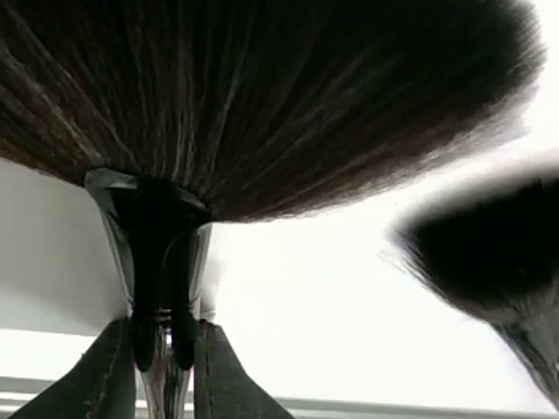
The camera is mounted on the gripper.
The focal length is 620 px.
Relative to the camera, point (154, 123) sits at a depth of 0.083 m.
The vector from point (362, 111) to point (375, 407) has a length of 0.181 m.
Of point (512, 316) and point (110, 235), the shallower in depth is point (110, 235).
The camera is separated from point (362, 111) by 0.083 m.
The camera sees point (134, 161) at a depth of 0.090 m.
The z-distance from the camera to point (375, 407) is 0.239 m.
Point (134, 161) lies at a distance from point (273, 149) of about 0.020 m.
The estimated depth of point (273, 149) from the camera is 0.088 m.
